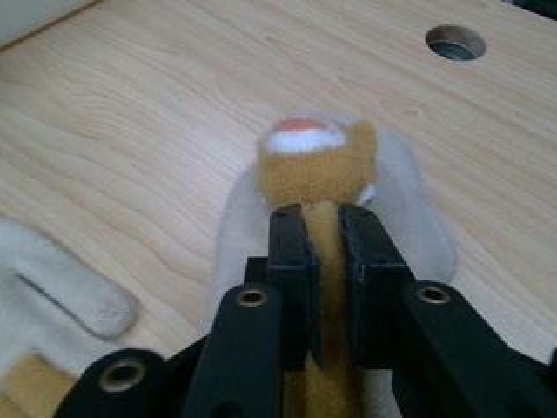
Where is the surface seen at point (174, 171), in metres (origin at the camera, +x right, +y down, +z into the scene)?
(-0.066, -0.024, 0.245)

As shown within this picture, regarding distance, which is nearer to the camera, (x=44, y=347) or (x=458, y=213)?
(x=44, y=347)

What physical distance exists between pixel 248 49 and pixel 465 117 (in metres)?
0.178

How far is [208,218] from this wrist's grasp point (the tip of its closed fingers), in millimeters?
126

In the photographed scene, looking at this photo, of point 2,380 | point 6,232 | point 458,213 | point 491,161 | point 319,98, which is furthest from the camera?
point 319,98

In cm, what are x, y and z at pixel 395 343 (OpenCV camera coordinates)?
(2.4, 2.7, 7.5)

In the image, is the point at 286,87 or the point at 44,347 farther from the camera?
the point at 286,87

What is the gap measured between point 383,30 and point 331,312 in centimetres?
30.6

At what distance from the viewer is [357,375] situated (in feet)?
0.278

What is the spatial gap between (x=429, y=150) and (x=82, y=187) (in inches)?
8.88

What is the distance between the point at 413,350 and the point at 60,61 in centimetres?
34.3

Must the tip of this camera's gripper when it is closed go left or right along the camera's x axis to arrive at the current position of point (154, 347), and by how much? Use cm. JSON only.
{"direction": "left", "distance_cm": 7.3}

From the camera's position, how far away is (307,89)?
11.20 inches

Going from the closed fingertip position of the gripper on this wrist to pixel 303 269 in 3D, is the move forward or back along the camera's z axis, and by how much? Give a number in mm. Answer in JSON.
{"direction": "back", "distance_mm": 35}

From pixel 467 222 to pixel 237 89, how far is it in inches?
7.26

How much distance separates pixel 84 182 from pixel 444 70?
27.5cm

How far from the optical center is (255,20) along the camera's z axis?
33.4 centimetres

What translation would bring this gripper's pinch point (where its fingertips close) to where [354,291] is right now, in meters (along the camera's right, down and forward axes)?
(0.005, 0.012, -0.030)

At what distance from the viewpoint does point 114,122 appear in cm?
26.9

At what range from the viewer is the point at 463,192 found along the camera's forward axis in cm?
23.4

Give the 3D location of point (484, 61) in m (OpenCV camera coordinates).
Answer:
(0.167, -0.119, 0.300)

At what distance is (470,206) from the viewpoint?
0.228 metres

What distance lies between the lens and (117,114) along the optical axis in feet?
0.895

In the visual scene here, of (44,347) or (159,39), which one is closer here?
(44,347)

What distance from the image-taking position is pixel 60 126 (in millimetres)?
267

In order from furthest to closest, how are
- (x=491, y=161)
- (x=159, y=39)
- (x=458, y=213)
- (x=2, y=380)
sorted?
(x=159, y=39), (x=491, y=161), (x=458, y=213), (x=2, y=380)

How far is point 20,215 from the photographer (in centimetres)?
22.9
